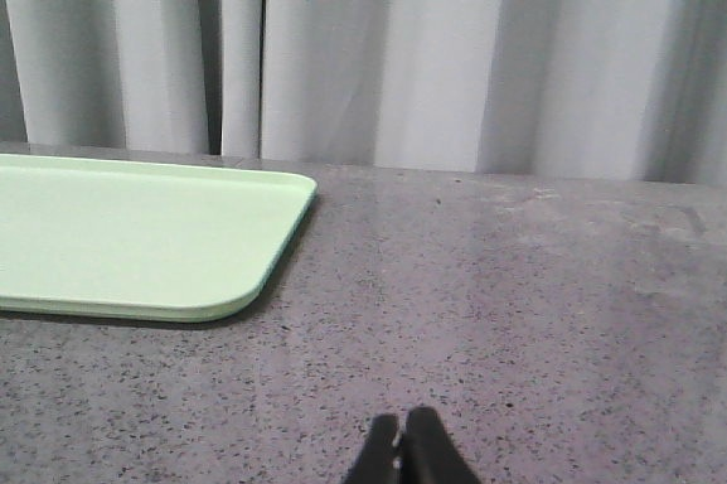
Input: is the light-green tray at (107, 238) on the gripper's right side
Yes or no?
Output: No.
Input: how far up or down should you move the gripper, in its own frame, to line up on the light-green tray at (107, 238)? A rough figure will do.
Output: 5 centimetres down.
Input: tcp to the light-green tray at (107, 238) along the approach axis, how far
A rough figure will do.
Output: 31 centimetres.
